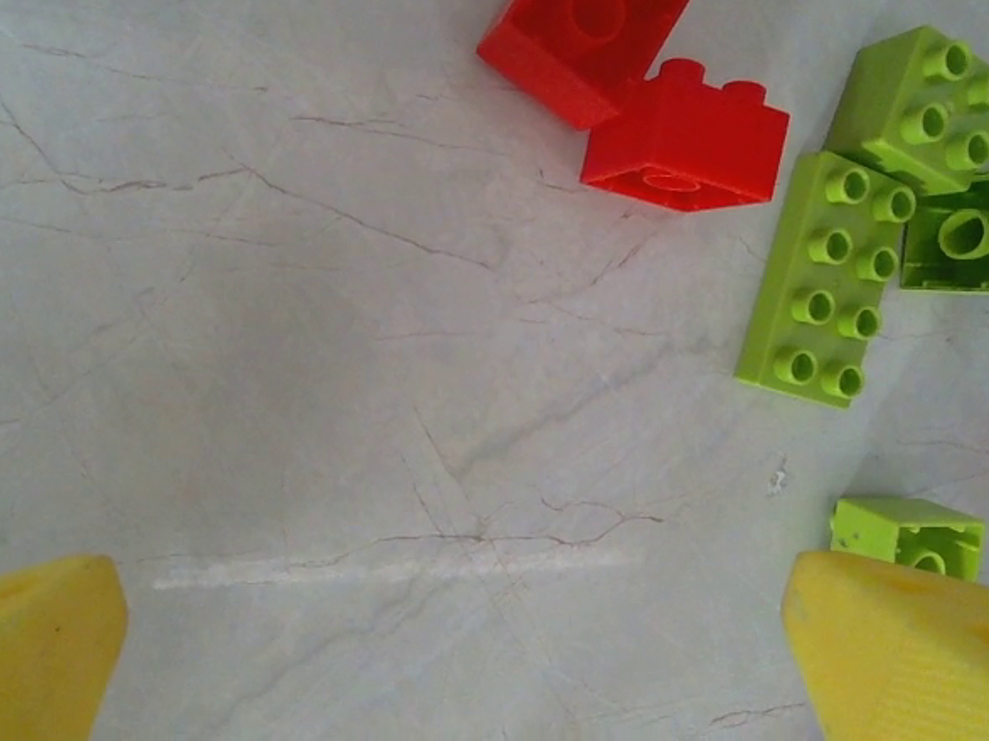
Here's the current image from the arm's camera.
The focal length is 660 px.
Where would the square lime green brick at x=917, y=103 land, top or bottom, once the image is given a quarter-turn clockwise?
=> bottom
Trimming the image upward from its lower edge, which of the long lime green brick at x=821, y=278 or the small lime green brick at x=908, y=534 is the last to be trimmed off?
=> the long lime green brick
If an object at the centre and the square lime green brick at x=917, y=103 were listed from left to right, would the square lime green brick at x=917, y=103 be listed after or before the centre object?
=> after
